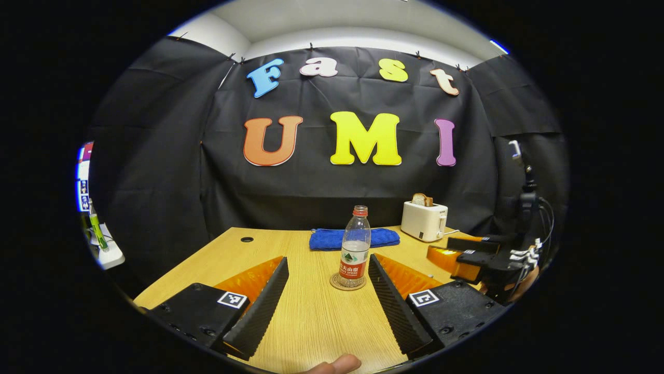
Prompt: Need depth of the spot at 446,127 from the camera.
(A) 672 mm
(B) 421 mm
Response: (A) 672 mm

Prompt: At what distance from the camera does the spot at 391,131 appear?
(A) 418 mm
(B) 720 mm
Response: (B) 720 mm

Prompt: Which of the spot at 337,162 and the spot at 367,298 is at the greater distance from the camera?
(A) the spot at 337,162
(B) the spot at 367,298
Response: (A) the spot at 337,162

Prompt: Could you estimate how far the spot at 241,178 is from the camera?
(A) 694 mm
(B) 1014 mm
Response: (A) 694 mm

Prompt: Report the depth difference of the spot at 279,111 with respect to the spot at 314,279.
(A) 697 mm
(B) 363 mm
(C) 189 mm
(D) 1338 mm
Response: (B) 363 mm

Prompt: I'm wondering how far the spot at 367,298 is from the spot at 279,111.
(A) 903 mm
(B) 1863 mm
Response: (A) 903 mm

